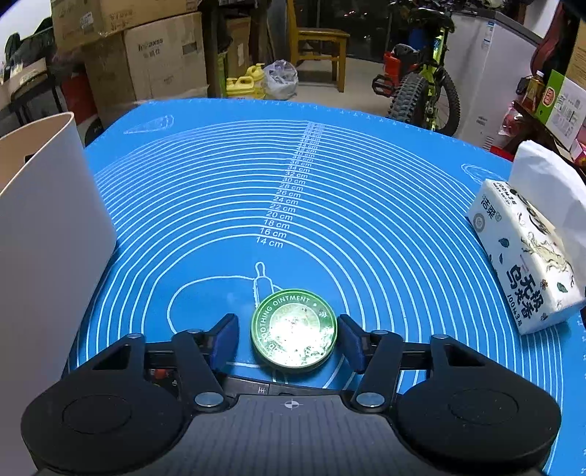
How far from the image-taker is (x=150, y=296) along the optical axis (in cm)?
17.6

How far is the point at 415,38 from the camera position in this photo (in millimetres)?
1409

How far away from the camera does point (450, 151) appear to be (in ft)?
1.03

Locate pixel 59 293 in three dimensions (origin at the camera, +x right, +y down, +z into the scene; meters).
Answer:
(-0.146, 0.022, 0.125)

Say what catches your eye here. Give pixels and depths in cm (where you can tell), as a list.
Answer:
- round green ointment tin (293,331): 13.0 cm
- tissue pack (527,256)
- bicycle (421,84): 44.3 cm

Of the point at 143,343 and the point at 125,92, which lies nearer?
the point at 143,343

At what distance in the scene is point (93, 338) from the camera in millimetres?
153

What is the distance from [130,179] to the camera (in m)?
0.26

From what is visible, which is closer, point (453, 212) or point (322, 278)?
point (322, 278)

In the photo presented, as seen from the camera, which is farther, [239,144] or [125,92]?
[125,92]

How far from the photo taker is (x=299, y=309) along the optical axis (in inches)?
5.36

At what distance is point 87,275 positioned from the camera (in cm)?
15.5

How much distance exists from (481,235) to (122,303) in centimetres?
30.6

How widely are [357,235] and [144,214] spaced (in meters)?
0.19

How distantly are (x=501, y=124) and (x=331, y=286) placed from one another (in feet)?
4.42

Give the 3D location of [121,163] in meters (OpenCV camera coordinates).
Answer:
(-0.215, -0.120, 0.282)

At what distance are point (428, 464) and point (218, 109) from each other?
17.57 inches

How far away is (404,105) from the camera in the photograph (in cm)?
41.7
